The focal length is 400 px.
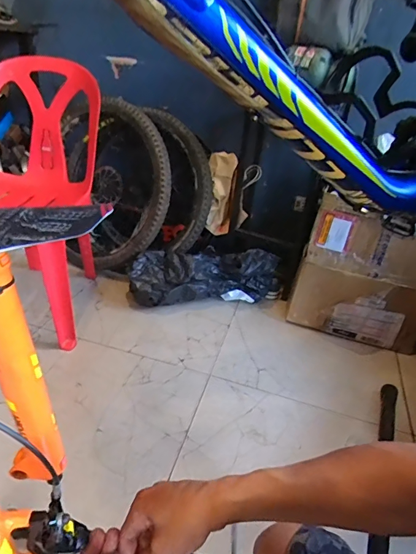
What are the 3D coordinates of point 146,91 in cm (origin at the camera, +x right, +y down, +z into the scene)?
(-26.0, -79.2, 168.6)

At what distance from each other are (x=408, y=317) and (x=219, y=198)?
0.84 meters

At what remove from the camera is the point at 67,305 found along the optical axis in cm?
124.5

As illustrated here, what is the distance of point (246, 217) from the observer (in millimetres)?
1567

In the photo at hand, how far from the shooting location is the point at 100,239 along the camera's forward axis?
177.9 cm

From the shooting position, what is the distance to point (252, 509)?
39.1 cm

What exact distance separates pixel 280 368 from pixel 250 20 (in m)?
1.10

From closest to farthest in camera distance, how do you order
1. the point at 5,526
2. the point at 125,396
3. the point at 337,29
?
the point at 5,526, the point at 125,396, the point at 337,29

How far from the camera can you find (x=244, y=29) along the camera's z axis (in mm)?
324

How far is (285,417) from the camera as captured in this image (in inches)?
44.07

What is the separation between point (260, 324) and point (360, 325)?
356 millimetres

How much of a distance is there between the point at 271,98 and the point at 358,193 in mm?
172

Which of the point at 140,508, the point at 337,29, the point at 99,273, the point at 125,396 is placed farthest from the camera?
the point at 99,273

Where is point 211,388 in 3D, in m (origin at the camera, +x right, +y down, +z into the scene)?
(0.010, 0.334, 1.182)

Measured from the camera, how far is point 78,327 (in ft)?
4.37

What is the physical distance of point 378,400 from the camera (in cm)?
122.0

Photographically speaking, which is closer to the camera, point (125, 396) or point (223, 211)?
point (125, 396)

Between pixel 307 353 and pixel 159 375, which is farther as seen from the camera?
pixel 307 353

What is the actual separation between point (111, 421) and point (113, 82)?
1.43 metres

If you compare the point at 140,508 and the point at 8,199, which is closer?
the point at 140,508

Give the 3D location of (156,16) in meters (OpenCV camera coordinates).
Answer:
(-0.037, -0.189, 0.287)

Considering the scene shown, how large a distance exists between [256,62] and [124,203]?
57.80 inches

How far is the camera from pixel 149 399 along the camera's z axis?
1112 millimetres
